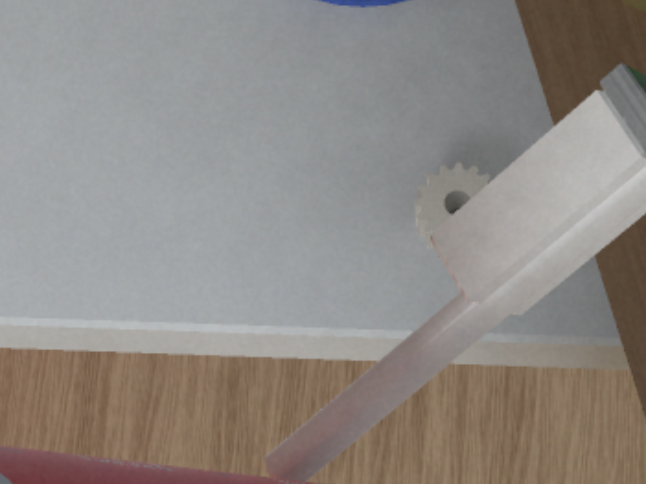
Tell me how far into the scene pixel [429, 197] sits, measured from the camera. Measure in meters. Answer: It's 0.549 meters away.
Tell me how far into the scene pixel [232, 319] sits, measured from the camera. Measure in meters. Answer: It's 0.556 meters away.
Tell me how far into the scene pixel [23, 319] sits, measured from the camera. Measure in meters. Answer: It's 0.562 meters away.
Tell me how far into the scene pixel [378, 19] sits, measured from the camera. Measure in meters. Answer: It's 0.588 meters away.
Tell me how far into the scene pixel [385, 400] sits, measured from the camera. Measure in meters. Answer: It's 0.359 meters away.
Tell me how far into the scene pixel [57, 32] sits, measured from the camera. Measure in meters. Answer: It's 0.595 meters away.
what is distance of pixel [634, 400] to the camera
Measure in meters. Answer: Around 1.232 meters.
Judging from the image, how far is pixel [23, 319] from pixel [429, 197], in meters? Answer: Straight line: 0.132 meters.
